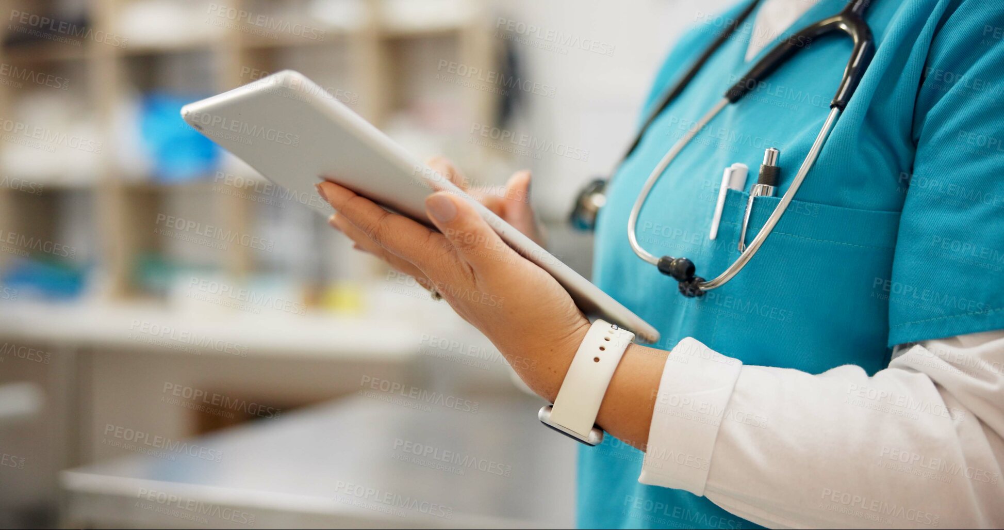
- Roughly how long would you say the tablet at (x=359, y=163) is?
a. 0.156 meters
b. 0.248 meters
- b
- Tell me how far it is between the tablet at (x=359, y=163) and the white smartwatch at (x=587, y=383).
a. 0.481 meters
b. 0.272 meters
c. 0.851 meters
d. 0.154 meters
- d
